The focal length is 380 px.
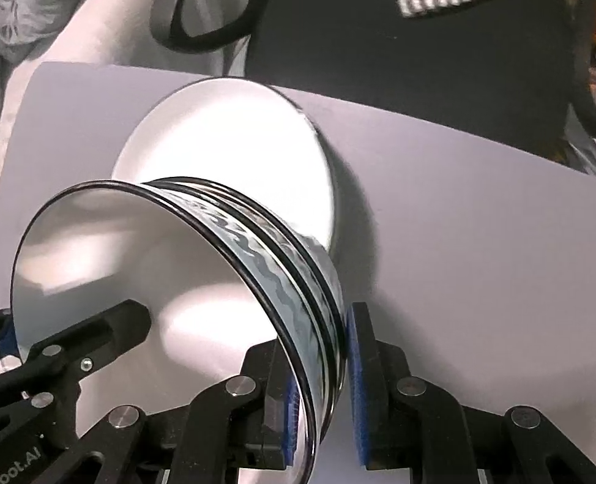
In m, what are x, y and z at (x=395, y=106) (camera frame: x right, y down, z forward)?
(0.123, -0.172, 0.444)

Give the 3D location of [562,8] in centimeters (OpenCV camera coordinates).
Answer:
(35.8, -31.6, 34.3)

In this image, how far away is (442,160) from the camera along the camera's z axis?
0.704 ft

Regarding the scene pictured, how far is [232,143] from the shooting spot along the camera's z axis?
0.727ft

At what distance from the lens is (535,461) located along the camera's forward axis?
0.051 m

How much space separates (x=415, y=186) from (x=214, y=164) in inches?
5.00

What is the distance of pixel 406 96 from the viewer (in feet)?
1.435

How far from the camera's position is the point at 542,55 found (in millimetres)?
365

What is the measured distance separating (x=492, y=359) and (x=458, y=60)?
1.245 feet

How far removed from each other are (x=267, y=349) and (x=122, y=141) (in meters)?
0.284

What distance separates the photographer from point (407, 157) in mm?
222

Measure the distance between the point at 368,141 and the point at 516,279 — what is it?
12.8 centimetres

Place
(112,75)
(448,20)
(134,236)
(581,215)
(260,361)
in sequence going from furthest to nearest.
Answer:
(448,20) → (112,75) → (581,215) → (134,236) → (260,361)

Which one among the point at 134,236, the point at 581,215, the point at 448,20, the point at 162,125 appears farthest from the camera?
the point at 448,20

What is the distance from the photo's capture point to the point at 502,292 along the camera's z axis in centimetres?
20.4

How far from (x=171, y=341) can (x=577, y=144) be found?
0.696m

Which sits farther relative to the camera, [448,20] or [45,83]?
[448,20]

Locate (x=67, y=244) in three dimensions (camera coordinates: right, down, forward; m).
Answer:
(-0.080, 0.002, 0.113)

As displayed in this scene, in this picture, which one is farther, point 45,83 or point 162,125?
point 45,83

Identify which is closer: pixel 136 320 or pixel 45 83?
pixel 136 320

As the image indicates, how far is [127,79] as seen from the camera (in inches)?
11.94

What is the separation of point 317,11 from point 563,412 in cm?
54.9

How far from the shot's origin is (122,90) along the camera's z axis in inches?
12.02
